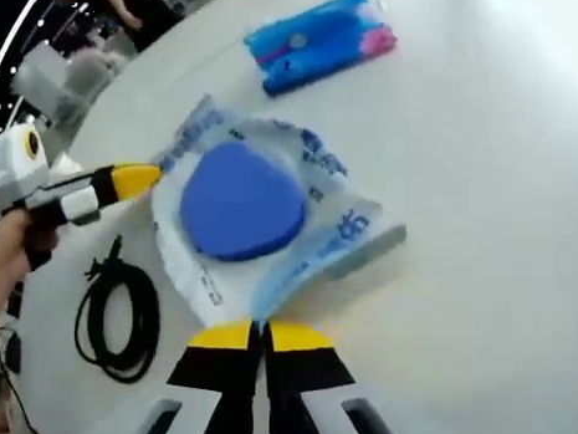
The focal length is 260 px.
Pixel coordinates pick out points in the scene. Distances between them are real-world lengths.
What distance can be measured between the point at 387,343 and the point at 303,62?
0.694 ft

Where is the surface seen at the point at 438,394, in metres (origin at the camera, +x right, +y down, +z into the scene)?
(0.068, 0.078, 0.083)

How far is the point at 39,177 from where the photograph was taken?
0.166m

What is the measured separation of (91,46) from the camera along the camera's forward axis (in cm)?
192.1

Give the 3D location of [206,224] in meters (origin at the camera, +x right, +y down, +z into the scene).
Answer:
(-0.052, 0.005, 0.162)

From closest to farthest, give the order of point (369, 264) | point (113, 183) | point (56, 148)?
1. point (369, 264)
2. point (113, 183)
3. point (56, 148)

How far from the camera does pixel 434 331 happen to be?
98mm

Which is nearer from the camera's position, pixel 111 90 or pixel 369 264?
pixel 369 264

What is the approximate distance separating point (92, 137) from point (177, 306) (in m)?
0.602

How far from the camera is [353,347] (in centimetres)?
11.0

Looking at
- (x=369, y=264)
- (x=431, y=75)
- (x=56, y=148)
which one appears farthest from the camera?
(x=56, y=148)

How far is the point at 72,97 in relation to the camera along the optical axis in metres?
1.863

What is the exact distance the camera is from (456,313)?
9.6 cm

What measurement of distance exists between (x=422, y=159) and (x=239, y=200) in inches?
4.43

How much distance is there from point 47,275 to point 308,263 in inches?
18.65

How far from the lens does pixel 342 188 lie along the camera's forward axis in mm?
137

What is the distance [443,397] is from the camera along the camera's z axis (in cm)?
8.1

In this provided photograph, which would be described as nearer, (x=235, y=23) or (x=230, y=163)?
(x=230, y=163)

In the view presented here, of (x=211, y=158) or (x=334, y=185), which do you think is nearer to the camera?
(x=334, y=185)

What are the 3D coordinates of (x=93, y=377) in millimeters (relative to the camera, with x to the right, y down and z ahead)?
(-180, 159, 166)

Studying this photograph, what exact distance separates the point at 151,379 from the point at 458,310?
0.194 m

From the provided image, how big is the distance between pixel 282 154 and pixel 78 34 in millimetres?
3448

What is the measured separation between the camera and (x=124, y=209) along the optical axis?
253mm
